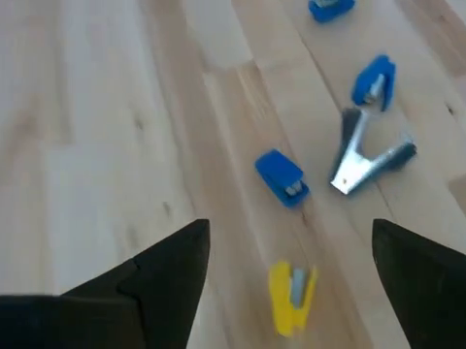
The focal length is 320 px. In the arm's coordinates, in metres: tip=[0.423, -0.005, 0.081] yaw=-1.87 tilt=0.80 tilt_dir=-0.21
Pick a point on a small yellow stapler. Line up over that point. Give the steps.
Small yellow stapler: at (291, 282)
Where the gripper would land: (295, 268)
Error right in the image ≈ -0.002 m
Error up in the image ≈ -0.007 m
Image right, in the arm's axes = (cos(yaw), sin(yaw)) = (cos(-1.87), sin(-1.87)) = (-0.295, -0.956)
Image up, in the arm's axes = (-sin(yaw), cos(yaw)) = (0.956, -0.295)
Move = error right × image right + error up × image up = -0.002 × (-0.295, -0.956) + (-0.007) × (0.956, -0.295) = (-0.006, 0.004) m
Target = tip + move = (0.423, -0.005) + (-0.006, 0.004) = (0.417, -0.001) m
Length of the move = √((-0.006)² + 0.004²) = 0.007 m
Lined up already (within 0.02 m)? 0.007 < 0.02, so yes
